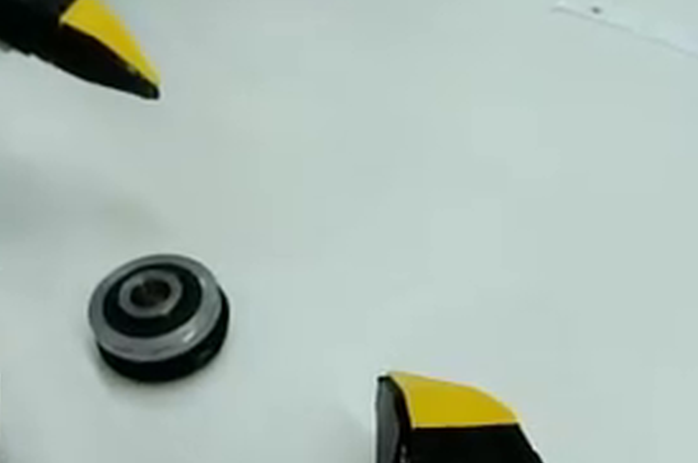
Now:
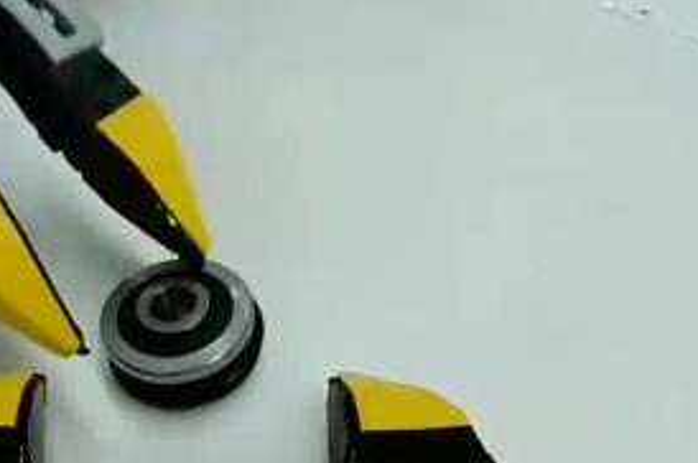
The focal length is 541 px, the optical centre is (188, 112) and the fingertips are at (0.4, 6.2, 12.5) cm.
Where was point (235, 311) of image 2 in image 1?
[204, 297]
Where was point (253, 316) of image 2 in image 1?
[219, 301]
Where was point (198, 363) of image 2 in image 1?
[172, 343]
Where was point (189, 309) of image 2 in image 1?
[165, 296]
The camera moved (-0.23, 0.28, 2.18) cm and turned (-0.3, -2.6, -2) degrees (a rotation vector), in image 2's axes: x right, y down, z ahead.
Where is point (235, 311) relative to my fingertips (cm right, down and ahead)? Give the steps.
Match in image 1: (204, 297)
Lens distortion: too large to triangulate
Depth by eye ≈ 13.3 cm
Right of the camera ≈ 1.2 cm
Down from the camera ≈ 5.2 cm
From the fingertips = (right, down, depth) - fingertips = (1.2, 5.2, 13.3) - (0.4, 6.2, 12.5) = (0.8, -1.0, 0.8) cm
Between the fingers? maybe
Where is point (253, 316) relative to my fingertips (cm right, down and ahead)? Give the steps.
Match in image 1: (219, 301)
Lens distortion: too large to triangulate
Depth by eye ≈ 13.4 cm
Right of the camera ≈ 1.7 cm
Down from the camera ≈ 5.4 cm
From the fingertips = (right, down, depth) - fingertips = (1.7, 5.4, 13.4) - (0.4, 6.2, 12.5) = (1.3, -0.8, 0.9) cm
Between the fingers? maybe
